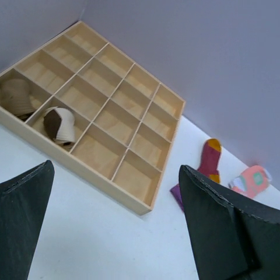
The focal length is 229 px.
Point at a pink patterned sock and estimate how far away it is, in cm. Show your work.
Pixel: (251, 179)
Edges: (242, 172), (258, 194)
Apparent size = √((258 − 242)² + (194 − 172)²) = 27 px
Real size ≈ 9.5 cm
Distance from the camera = focal length × real size ÷ apparent size = 229 × 9.5 ÷ 27 = 80.6 cm
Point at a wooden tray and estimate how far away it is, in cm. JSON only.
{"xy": [140, 204], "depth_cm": 51.3}
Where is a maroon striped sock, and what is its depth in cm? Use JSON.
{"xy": [209, 158], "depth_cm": 76.8}
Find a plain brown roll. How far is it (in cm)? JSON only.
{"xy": [17, 96], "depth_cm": 47.6}
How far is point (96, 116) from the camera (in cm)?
58.5
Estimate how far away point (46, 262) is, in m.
0.408
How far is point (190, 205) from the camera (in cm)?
12.6
